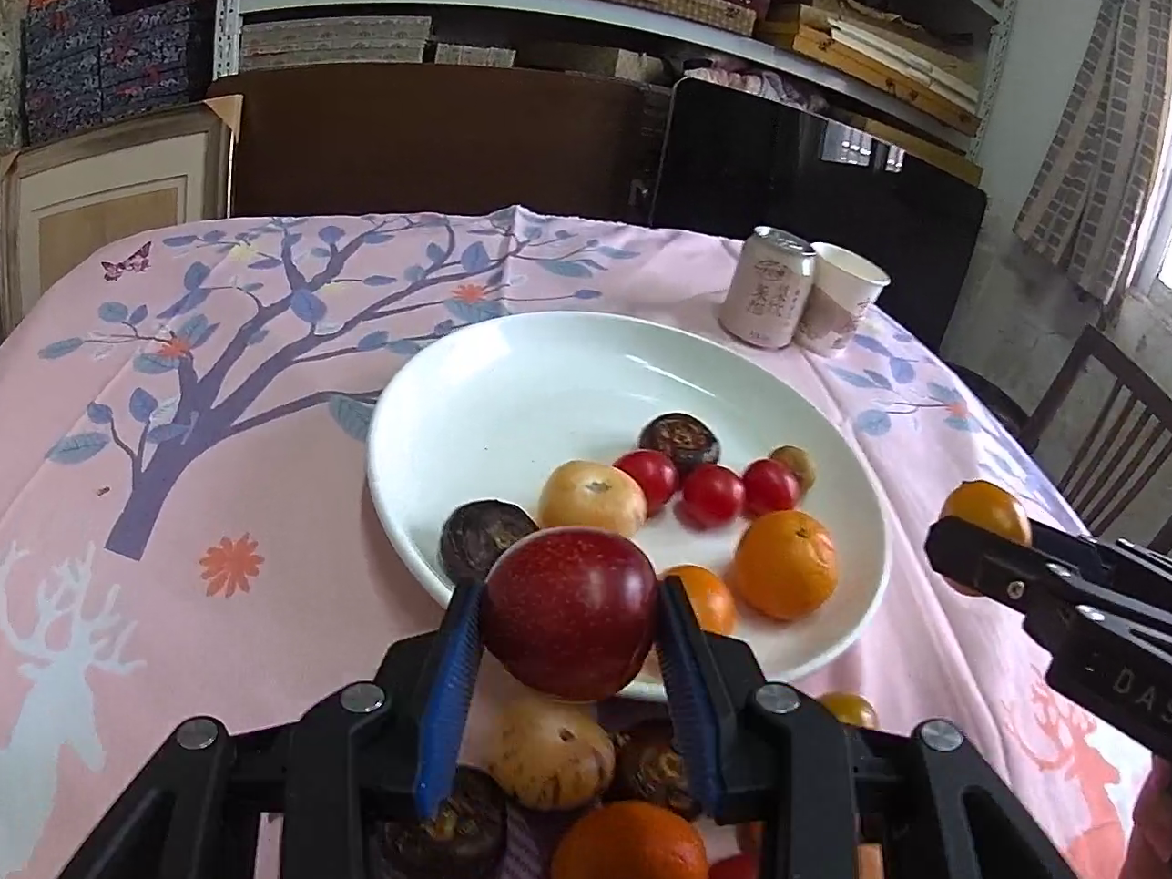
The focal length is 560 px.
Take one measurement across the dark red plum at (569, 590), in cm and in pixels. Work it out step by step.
Real span ≈ 3.7 cm
Endpoints: (567, 701), (571, 525)
Span in pixels = √((571 − 567)² + (701 − 525)²) = 176 px
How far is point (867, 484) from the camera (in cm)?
27.2
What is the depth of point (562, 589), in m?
0.105
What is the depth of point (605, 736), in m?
0.162
